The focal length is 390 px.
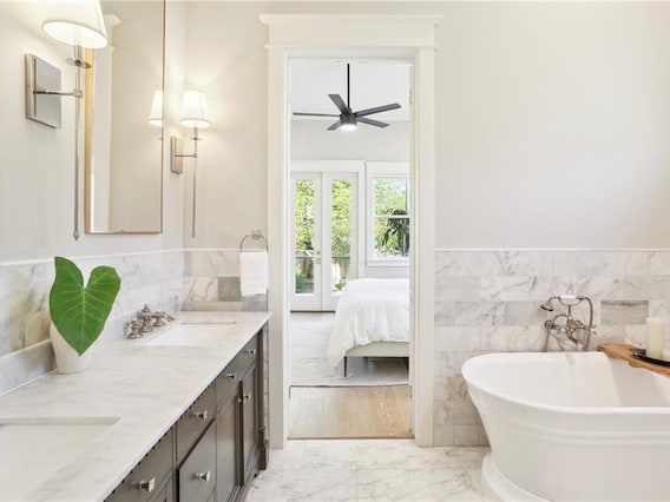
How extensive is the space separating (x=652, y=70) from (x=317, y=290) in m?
4.90

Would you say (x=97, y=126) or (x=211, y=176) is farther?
(x=211, y=176)

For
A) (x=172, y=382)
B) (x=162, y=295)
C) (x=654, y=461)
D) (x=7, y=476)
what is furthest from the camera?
(x=162, y=295)

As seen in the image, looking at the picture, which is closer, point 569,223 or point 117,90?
point 117,90

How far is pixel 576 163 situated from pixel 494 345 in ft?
4.03

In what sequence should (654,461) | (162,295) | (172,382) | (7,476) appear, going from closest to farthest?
(7,476) < (172,382) < (654,461) < (162,295)

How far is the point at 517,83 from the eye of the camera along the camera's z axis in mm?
2329

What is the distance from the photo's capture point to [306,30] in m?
2.30

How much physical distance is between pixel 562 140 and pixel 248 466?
252 cm

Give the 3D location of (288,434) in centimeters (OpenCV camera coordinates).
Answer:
(-30, 117, 251)

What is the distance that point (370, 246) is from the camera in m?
6.19

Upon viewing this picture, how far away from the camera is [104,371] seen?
1.29 meters

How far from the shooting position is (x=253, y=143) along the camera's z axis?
2.37 meters

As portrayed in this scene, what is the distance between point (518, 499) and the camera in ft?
5.89

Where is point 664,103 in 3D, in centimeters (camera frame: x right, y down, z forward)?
(203, -91, 232)

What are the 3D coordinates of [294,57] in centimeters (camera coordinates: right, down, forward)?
(-25, -119, 240)

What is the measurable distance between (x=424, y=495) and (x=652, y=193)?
2.23 m

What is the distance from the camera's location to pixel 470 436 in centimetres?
237

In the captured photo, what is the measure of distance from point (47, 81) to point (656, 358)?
3.05 meters

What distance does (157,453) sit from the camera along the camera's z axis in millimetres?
974

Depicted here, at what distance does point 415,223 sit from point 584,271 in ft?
3.59

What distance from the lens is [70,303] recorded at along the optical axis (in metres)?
1.23
